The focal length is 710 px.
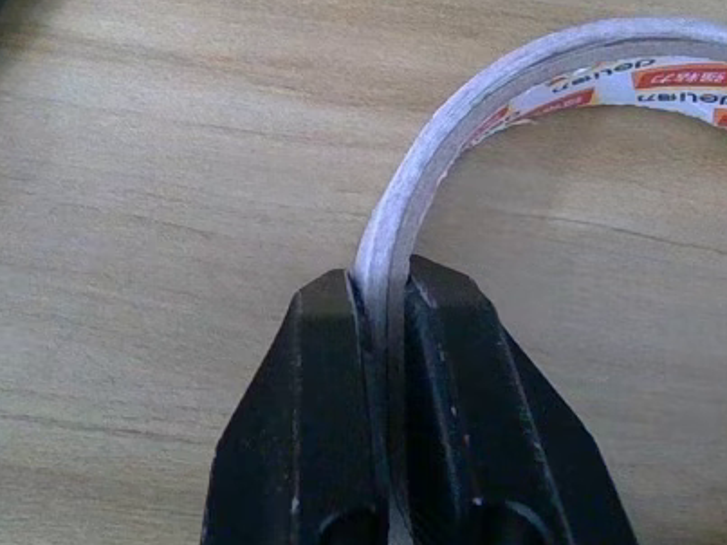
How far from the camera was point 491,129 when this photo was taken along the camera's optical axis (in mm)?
108

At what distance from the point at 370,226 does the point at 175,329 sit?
3.5cm

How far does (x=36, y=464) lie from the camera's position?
0.339 ft

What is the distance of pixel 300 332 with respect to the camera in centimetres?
7.4

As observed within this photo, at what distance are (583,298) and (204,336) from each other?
58 mm

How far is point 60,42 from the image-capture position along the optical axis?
10.5 cm

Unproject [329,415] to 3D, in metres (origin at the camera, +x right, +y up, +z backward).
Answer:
(-0.003, -0.013, -0.065)

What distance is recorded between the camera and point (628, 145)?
114 mm

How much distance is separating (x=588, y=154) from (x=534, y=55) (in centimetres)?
2.3

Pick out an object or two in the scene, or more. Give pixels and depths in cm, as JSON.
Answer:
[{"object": "tape", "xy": [643, 345], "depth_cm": 11.3}]

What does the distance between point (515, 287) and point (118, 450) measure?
6.5 cm

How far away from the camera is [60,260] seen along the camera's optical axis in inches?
4.09

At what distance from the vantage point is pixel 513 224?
0.111 m

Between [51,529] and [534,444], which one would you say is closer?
[534,444]

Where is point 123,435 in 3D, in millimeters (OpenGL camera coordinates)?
(-36, -24, -105)

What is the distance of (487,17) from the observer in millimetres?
112

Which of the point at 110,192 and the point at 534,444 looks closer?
the point at 534,444
